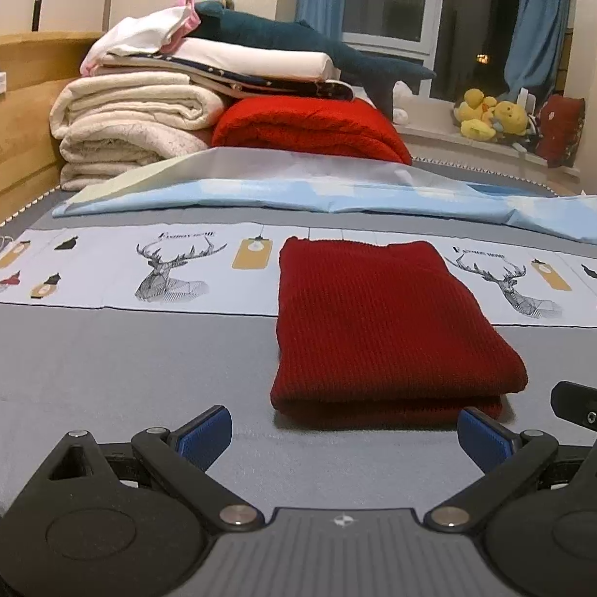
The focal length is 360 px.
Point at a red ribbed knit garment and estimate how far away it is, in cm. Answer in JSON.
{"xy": [385, 339], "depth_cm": 34.8}
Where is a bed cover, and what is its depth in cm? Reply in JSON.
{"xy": [49, 372], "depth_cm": 33.5}
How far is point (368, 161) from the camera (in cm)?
91.4
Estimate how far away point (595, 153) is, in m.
1.22
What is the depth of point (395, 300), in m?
0.39
